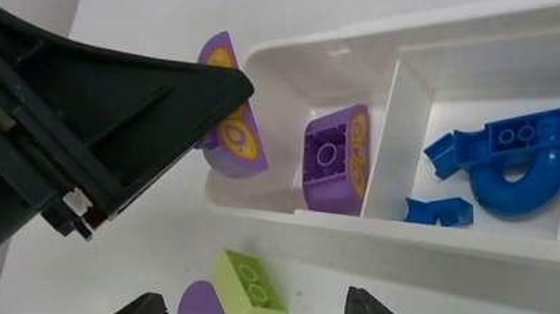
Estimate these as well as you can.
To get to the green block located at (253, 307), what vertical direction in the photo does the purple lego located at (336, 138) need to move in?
Down
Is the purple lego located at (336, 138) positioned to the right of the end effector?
Yes
